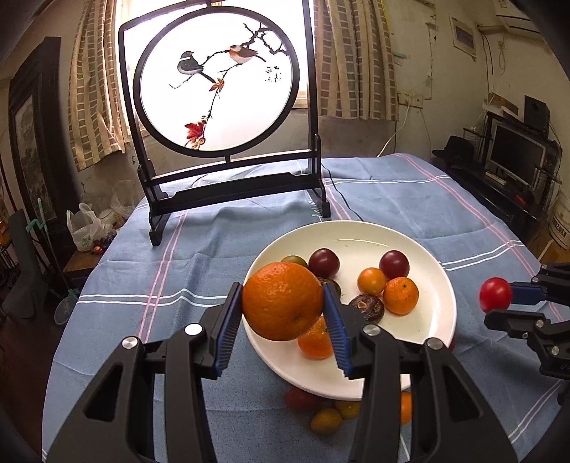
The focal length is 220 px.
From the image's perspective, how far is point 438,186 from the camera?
474 mm

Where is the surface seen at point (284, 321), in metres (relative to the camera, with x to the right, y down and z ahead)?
(0.001, 0.041, 0.098)

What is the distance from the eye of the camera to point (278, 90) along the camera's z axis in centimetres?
33.6

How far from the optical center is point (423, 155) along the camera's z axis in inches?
42.93

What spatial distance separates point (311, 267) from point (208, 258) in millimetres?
165

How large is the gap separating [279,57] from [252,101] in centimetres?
10.0

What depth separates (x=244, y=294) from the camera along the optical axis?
10.8 centimetres

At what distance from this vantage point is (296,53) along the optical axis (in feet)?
0.990

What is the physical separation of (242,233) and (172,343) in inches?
12.70

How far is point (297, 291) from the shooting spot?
4.07 inches

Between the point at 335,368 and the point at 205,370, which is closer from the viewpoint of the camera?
the point at 205,370

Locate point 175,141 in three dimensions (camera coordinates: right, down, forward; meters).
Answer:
(-0.193, -0.167, 0.338)

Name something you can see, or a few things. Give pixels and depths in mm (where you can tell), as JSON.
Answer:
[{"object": "tomato", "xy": [495, 294]}, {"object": "white plate", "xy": [438, 320], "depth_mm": 189}, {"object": "black cable", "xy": [346, 203]}]

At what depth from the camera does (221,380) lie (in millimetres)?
182

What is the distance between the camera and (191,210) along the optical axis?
452 mm

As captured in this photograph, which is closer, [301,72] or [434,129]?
[301,72]

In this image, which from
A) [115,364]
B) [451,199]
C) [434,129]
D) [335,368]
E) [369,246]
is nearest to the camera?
[115,364]

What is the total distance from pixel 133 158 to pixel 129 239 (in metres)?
0.878
